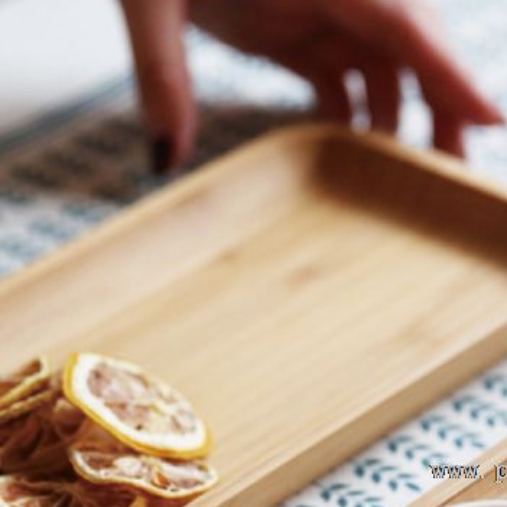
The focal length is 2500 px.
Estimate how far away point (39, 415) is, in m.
0.819
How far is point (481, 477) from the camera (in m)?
0.818
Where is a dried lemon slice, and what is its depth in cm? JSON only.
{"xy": [137, 467], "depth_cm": 80.4}
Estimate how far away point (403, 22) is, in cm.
104.3
